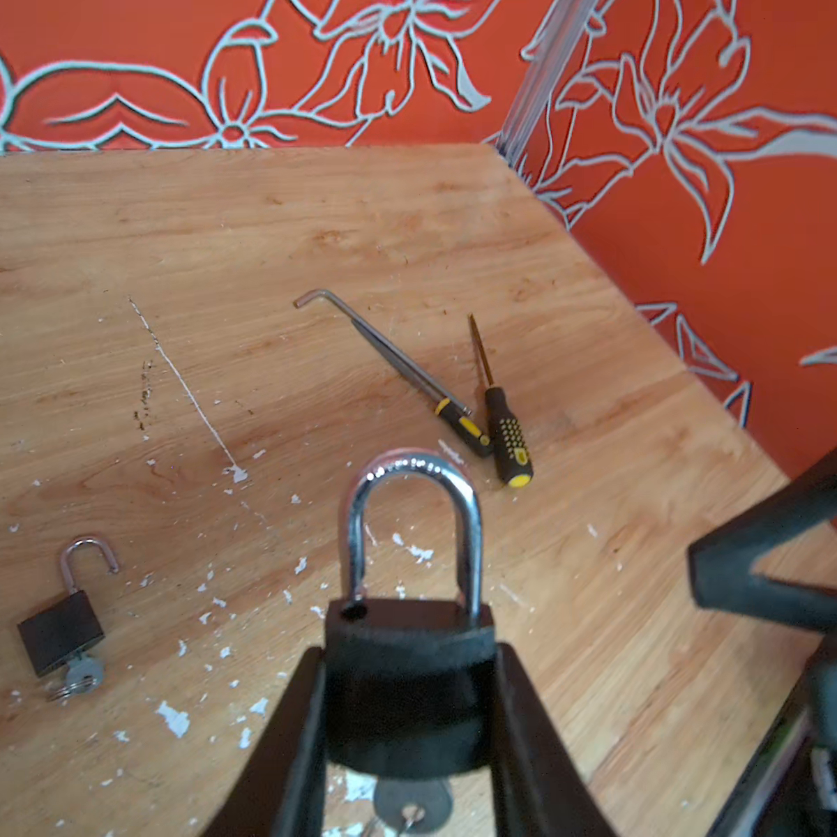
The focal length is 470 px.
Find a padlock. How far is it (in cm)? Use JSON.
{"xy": [409, 652], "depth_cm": 8.3}
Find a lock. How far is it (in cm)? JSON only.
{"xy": [61, 632], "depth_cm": 25.3}
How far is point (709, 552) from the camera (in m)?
0.124
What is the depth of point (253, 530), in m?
0.323
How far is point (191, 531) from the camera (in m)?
0.310
